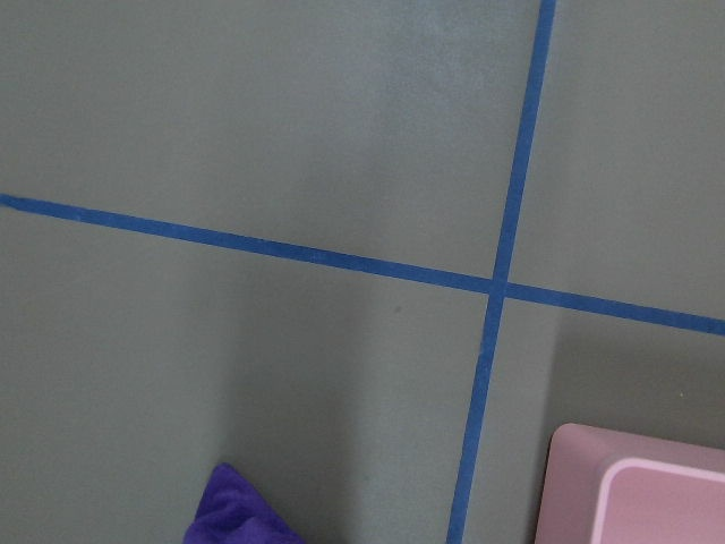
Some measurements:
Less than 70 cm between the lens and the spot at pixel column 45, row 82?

Yep.

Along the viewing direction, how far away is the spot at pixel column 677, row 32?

34.5 cm.

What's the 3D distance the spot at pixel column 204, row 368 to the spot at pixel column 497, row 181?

23.4 cm.

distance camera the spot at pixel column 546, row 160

34.7 cm.

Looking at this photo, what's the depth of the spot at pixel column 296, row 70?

35.7 cm.

